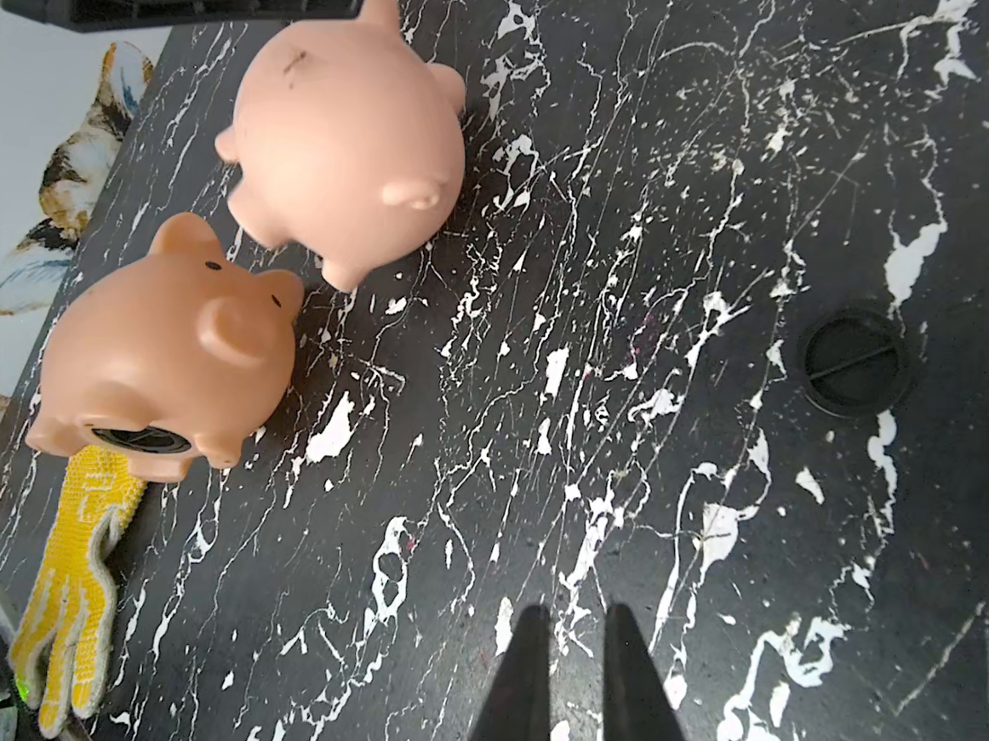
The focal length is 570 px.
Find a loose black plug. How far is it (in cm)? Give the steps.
Location: (856, 361)
Endpoints: (807, 396), (901, 330)
Apparent size = sqrt((901 - 807)^2 + (396 - 330)^2) = 115 px
Real size: about 3.7 cm
Distance = focal length * real size / apparent size = 570 * 3.7 / 115 = 18.3 cm
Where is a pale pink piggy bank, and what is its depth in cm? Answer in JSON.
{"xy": [351, 145], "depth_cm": 24.8}
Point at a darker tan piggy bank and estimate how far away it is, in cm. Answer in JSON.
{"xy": [173, 358], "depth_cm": 27.4}
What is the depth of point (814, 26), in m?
0.24
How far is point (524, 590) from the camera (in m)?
0.23
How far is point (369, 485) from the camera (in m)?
0.29
